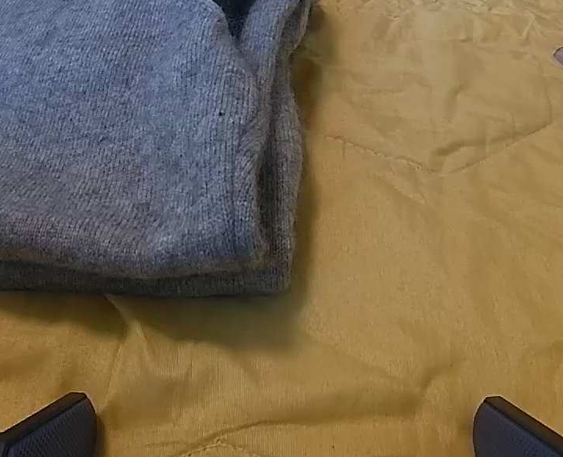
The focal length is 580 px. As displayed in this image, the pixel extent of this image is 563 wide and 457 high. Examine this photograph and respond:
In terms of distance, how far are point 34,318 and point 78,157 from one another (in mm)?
56

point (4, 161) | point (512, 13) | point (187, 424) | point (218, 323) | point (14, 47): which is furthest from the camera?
point (512, 13)

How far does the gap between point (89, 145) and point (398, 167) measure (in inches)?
4.37

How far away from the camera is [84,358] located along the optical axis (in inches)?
6.03

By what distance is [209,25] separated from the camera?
0.196 meters

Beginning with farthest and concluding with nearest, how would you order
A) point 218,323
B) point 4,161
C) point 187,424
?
1. point 4,161
2. point 218,323
3. point 187,424

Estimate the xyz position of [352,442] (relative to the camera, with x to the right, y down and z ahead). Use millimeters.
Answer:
(18, 54, 139)

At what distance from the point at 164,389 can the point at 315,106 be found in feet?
0.463

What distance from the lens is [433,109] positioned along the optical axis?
0.797ft

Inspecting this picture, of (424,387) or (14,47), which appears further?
(14,47)

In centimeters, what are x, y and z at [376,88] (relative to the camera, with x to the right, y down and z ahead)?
(4.2, -6.3, 25.3)

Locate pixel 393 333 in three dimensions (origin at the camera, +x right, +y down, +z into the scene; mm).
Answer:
(32, 30, 162)

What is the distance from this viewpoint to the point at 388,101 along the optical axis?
24.6cm

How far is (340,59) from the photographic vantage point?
271 millimetres

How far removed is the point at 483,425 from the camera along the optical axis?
0.132 meters

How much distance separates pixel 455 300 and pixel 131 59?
144 millimetres

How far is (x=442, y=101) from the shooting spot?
0.814 feet

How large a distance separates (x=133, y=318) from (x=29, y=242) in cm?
3.7

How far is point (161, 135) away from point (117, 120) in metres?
0.025

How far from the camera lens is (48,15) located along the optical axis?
0.232 meters

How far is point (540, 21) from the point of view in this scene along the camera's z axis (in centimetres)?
31.0

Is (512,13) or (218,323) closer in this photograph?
(218,323)

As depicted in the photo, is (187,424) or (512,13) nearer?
(187,424)
